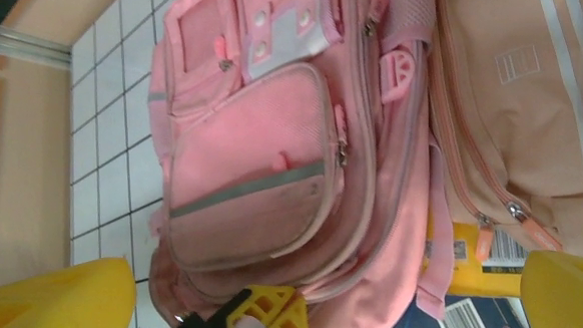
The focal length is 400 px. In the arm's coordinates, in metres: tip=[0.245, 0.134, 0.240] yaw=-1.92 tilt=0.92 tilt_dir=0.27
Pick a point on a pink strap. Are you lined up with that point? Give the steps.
Pink strap: pixel (435, 280)
Spot straight below the gripper: (519, 244)
Offset right in the image ≈ -0.055 m
Offset up in the image ≈ -0.024 m
Image right, in the arm's axes = (cos(yaw), sin(yaw)) = (cos(-1.92), sin(-1.92)) = (-0.342, -0.940)
Image up, in the arm's axes = (-sin(yaw), cos(yaw)) = (0.940, -0.342)
Move = offset right × image right + offset up × image up = -0.055 × (-0.342, -0.940) + (-0.024) × (0.940, -0.342) = (-0.004, 0.060) m
New position = tip + move = (0.245, 0.134) + (-0.004, 0.060) = (0.241, 0.194) m
Length of the move = √((-0.004)² + 0.060²) = 0.060 m
Lined up (within 0.02 m)? 0.060 ≥ 0.02, so no
